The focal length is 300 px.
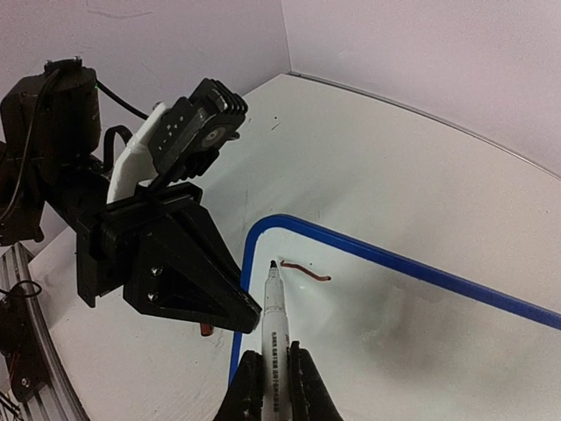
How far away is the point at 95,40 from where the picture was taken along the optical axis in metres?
0.38

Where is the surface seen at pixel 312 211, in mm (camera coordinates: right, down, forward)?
(51, 1, 401)

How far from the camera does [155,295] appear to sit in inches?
6.72

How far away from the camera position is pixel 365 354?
0.447ft

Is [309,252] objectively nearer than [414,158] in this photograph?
Yes

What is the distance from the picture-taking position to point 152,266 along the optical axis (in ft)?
0.53

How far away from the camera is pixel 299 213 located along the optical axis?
40.3 centimetres

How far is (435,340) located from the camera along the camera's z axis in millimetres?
115

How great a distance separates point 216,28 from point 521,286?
0.67 m

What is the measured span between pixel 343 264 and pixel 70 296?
0.42m

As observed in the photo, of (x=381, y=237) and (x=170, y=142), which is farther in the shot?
(x=381, y=237)

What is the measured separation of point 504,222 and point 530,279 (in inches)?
3.60

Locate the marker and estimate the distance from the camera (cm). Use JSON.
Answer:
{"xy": [273, 320], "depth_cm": 10.5}

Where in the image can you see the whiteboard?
[394,324]

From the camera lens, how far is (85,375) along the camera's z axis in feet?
0.93

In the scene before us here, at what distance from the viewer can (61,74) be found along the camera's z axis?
0.498 feet

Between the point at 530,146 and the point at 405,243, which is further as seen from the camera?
the point at 530,146

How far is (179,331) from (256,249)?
220mm

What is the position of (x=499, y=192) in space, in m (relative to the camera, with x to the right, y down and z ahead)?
(0.338, -0.028, 0.367)
